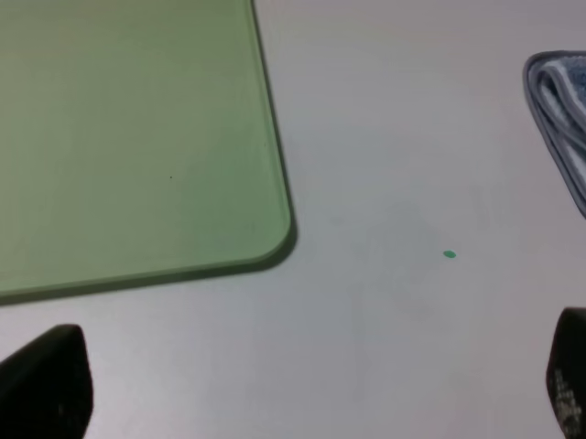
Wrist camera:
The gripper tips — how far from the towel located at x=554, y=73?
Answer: 42.2 centimeters
